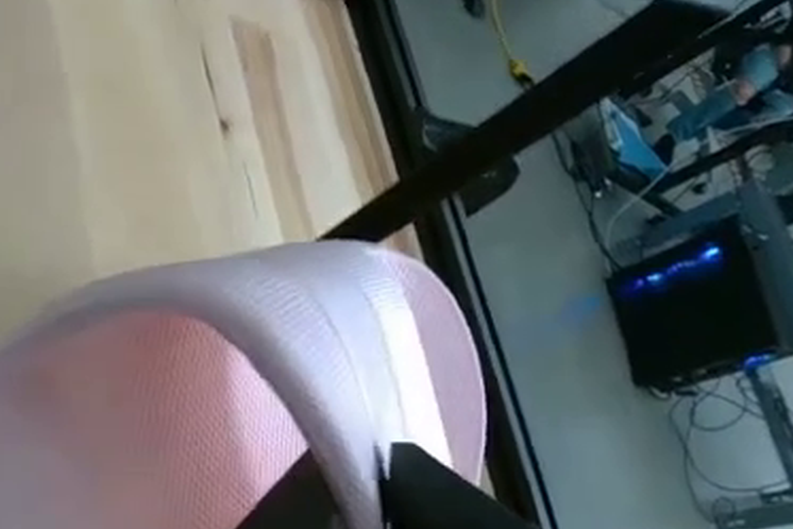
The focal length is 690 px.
Lining my fingers up with the pink slide near (x=41, y=481) takes a sideways move of 7.5 cm to the left.
For the fingertips to be even with the pink slide near (x=41, y=481), the arm must advance 4.9 cm.
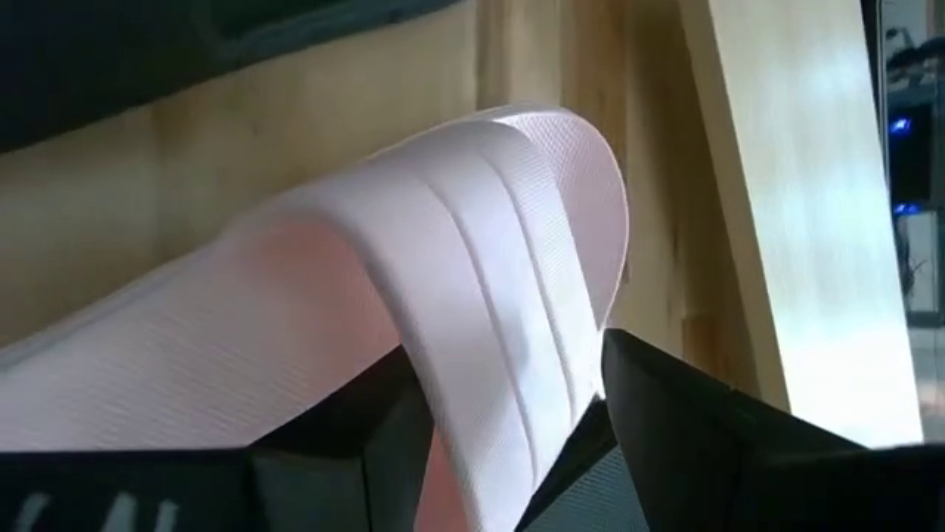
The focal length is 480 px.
Lining my fingers up with the pink slide near (x=445, y=251) takes a sideways move of 1.8 cm to the left.
